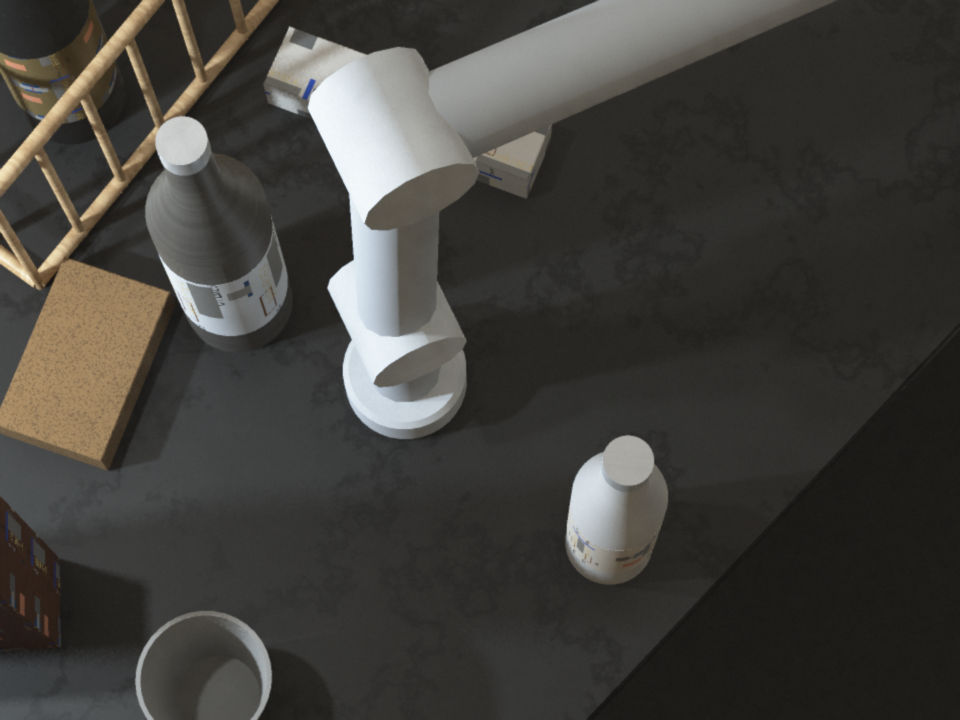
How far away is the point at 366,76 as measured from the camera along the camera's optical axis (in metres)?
1.12

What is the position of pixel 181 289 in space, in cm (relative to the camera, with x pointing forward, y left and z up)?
(146.3, 19.4, 4.6)

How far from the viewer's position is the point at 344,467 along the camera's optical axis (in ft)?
5.08

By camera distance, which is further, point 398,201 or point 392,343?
point 392,343

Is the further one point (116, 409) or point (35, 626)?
point (116, 409)

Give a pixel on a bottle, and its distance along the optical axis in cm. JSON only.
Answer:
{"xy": [217, 241], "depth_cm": 137.9}

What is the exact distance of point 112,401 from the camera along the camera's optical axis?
1.53 m

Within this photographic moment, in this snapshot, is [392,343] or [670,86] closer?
[392,343]

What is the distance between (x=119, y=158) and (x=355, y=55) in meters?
0.18

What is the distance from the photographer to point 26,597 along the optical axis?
140.9 centimetres

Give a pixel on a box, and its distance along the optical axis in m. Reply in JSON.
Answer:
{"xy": [85, 363], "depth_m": 1.541}

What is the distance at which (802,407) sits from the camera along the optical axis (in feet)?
5.12

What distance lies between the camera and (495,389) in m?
1.56

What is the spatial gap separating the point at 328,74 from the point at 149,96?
0.13m

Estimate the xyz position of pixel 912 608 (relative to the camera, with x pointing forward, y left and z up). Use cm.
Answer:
(224.1, -43.0, -24.7)

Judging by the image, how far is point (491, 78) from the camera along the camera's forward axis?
1.14 meters

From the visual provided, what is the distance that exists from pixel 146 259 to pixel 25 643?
28.6cm

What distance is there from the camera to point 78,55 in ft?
4.92

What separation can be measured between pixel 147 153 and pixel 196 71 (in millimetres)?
68
